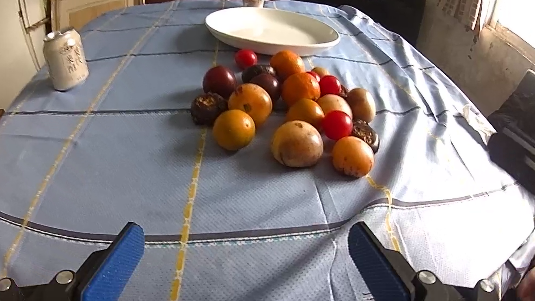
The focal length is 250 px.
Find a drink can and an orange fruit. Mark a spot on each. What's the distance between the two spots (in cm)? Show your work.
Drink can: at (63, 46), depth ≈ 26.3 cm
Orange fruit: at (250, 97), depth ≈ 24.4 cm
Gap in the image plane ≈ 28.6 cm
Depth gap = 26.3 - 24.4 = 1.9 cm
Total distance = √(gap in the image plane² + depth gap²) = √(28.6² + 1.9²) = 28.7 cm
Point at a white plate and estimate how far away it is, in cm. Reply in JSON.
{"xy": [268, 31], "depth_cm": 47.9}
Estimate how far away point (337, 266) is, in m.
0.141
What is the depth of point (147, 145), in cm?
23.5
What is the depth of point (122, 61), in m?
0.371
